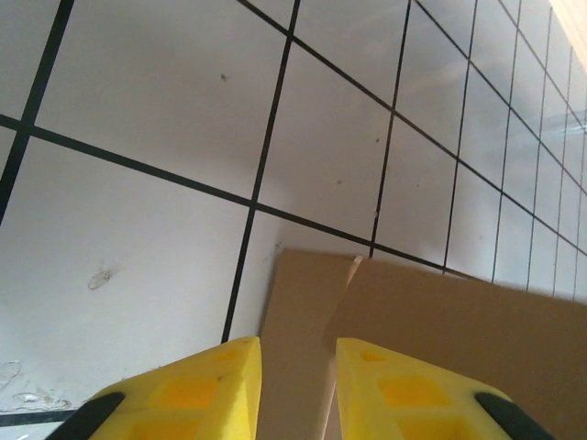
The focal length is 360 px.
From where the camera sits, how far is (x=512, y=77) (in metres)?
0.41

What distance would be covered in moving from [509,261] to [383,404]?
1.342 feet

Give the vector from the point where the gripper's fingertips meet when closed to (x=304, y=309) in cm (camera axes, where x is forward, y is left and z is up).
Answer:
(7.8, -0.5, -0.7)

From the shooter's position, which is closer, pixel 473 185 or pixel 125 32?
pixel 125 32

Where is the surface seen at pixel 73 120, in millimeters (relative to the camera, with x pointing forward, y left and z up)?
(138, 84, 39)

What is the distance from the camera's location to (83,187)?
0.458 ft

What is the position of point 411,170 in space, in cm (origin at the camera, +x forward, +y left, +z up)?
(28.0, -9.2, 4.0)

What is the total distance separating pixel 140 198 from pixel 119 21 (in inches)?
2.89

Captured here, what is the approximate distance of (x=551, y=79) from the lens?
493mm

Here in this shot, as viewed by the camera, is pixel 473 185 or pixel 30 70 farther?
pixel 473 185

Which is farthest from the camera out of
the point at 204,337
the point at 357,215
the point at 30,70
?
the point at 357,215

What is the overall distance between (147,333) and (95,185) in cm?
6.5

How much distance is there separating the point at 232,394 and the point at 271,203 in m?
0.14

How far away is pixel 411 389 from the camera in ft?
0.23

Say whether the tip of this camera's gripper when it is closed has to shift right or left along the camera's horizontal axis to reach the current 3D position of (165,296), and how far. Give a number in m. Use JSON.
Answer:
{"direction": "left", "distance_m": 0.057}

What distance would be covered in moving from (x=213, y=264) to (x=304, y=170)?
7.7 centimetres

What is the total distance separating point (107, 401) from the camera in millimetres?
61

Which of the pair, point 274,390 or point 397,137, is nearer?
point 274,390

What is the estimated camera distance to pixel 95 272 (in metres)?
0.14

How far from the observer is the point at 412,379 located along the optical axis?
70 mm

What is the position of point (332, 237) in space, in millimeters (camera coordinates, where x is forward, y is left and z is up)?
(226, -25, -10)

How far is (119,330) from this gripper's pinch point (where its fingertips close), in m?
0.09

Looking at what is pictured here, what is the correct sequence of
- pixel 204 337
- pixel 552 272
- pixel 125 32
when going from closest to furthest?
pixel 125 32 → pixel 204 337 → pixel 552 272

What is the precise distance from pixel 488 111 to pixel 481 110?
1.5cm

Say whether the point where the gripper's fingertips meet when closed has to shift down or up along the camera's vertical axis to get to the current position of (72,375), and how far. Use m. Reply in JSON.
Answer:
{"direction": "down", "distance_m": 0.024}

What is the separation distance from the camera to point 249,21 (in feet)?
0.62

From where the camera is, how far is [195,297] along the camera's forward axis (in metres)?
0.17
